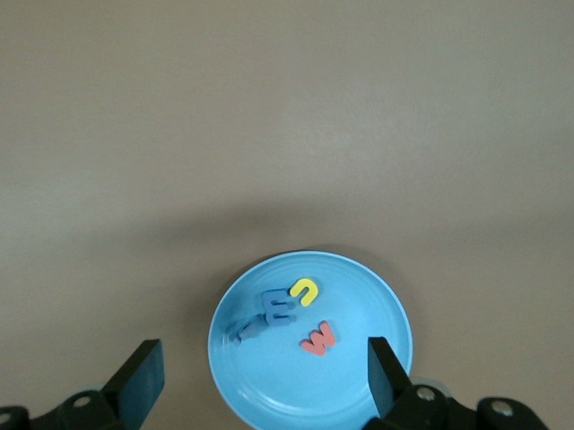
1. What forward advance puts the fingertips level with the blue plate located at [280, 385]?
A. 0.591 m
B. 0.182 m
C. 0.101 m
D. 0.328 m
B
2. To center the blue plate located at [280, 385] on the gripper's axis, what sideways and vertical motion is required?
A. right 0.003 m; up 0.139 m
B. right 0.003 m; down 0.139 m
B
